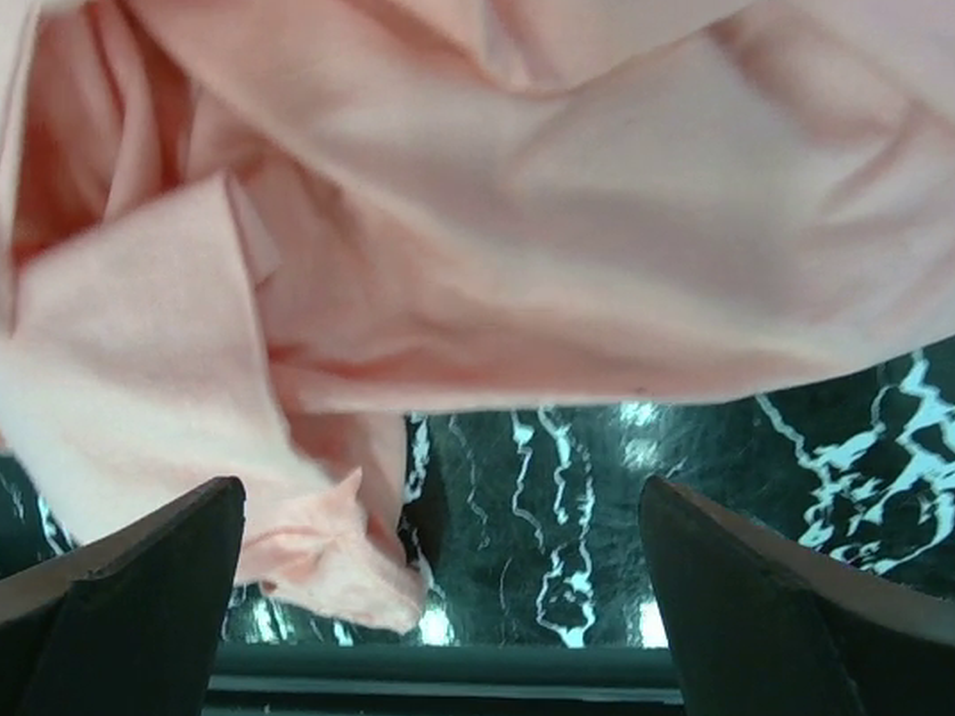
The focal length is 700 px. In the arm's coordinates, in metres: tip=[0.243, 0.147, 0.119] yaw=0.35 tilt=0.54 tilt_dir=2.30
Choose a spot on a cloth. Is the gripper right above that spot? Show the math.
Cloth: pixel (209, 223)
Spot straight below the gripper: (499, 370)
Error right in the image ≈ -0.077 m
Error up in the image ≈ 0.049 m
Image right, in the arm's axes = (cos(yaw), sin(yaw)) = (cos(0.35), sin(0.35)) = (0.939, 0.343)
Image up, in the arm's axes = (-sin(yaw), cos(yaw)) = (-0.343, 0.939)
Move = error right × image right + error up × image up = -0.077 × (0.939, 0.343) + 0.049 × (-0.343, 0.939) = (-0.089, 0.020) m
Target = tip + move = (0.243, 0.147) + (-0.089, 0.020) = (0.154, 0.167) m
Length of the move = √((-0.089)² + 0.020²) = 0.091 m
Lined up (within 0.02 m)? 0.091 ≥ 0.02, so no
